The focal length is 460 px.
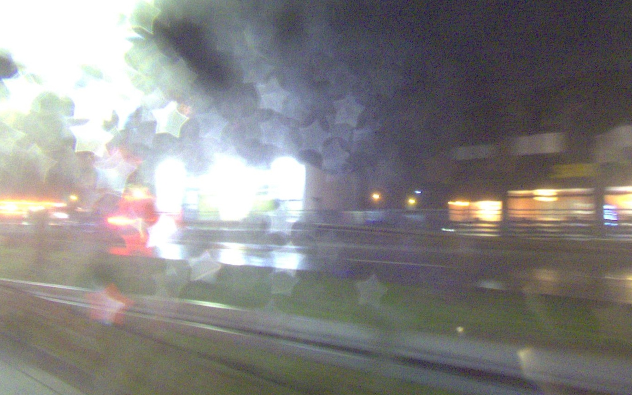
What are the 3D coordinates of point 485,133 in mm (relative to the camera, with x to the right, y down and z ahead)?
(9441, -3458, 25935)

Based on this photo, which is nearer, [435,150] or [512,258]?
[512,258]

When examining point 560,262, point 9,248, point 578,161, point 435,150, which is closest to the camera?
point 560,262

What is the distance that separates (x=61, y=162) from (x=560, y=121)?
2295 cm

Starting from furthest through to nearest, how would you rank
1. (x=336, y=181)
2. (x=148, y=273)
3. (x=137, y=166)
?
1. (x=336, y=181)
2. (x=137, y=166)
3. (x=148, y=273)

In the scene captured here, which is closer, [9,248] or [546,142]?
[9,248]

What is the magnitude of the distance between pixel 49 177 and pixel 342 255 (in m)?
8.65

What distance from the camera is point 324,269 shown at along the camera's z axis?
11.0 m

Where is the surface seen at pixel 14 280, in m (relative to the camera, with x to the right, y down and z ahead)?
(-6.06, 1.62, 9.07)

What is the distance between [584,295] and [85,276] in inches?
372

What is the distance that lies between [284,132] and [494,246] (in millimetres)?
9519

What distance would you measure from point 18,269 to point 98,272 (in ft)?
7.59

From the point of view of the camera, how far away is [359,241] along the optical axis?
56.9 ft

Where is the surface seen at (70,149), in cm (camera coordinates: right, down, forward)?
(-605, -116, 1126)

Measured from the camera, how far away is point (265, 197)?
39.4 meters

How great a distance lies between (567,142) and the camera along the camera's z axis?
23888mm

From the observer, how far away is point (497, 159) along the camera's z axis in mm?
25630

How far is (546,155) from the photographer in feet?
79.9

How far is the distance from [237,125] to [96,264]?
1117 cm

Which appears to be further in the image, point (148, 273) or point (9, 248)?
point (9, 248)

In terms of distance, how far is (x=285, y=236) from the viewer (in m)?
19.6

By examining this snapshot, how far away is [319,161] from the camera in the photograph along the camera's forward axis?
42.3m

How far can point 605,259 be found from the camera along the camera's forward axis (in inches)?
487
